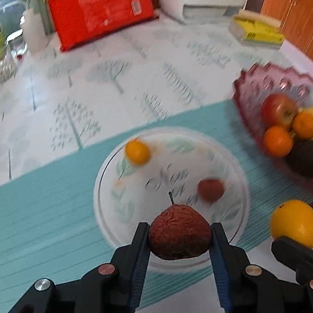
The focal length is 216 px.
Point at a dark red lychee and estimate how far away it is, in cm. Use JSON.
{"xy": [179, 233], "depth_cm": 10.2}
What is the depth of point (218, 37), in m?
0.493
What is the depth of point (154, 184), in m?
0.279
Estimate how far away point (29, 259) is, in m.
0.214
